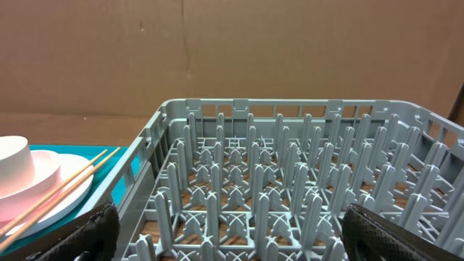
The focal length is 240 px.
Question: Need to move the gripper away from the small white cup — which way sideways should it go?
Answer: Right.

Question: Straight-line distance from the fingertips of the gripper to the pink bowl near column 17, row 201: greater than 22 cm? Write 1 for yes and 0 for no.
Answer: 1

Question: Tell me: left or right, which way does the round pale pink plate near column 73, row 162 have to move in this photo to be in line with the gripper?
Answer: Right.

